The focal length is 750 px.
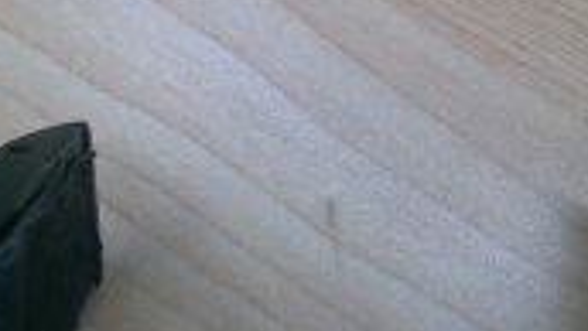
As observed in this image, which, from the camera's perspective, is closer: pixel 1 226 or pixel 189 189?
pixel 1 226

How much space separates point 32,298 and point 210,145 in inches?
1.85

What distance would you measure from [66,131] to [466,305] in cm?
5.7

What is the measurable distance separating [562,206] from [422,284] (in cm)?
2.4

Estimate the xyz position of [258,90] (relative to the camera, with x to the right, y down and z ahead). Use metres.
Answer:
(-0.006, -0.012, 0.117)

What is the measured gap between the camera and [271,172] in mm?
111

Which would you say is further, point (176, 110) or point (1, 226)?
point (176, 110)

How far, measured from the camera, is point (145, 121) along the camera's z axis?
115mm

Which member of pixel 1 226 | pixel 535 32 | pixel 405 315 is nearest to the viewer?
pixel 1 226

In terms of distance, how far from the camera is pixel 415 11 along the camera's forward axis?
12.4cm

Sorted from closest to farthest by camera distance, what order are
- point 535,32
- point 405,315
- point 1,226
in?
point 1,226, point 405,315, point 535,32

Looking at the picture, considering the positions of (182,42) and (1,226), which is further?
(182,42)

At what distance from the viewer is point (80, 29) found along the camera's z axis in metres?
0.12

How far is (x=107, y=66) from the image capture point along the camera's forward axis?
0.392 ft

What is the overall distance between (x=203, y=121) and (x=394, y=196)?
0.03 m

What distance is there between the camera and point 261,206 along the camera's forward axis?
0.11 metres

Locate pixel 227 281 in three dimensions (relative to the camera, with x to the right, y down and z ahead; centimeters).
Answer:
(-0.9, 1.6, 10.4)

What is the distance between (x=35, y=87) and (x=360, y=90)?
5.2 centimetres

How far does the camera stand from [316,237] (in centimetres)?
10.7

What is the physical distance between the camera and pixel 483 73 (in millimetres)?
119

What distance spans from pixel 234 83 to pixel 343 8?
0.02 m

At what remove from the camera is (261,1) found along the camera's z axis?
0.410 ft

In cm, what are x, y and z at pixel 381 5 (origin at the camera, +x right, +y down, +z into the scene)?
(1.5, -2.7, 12.5)
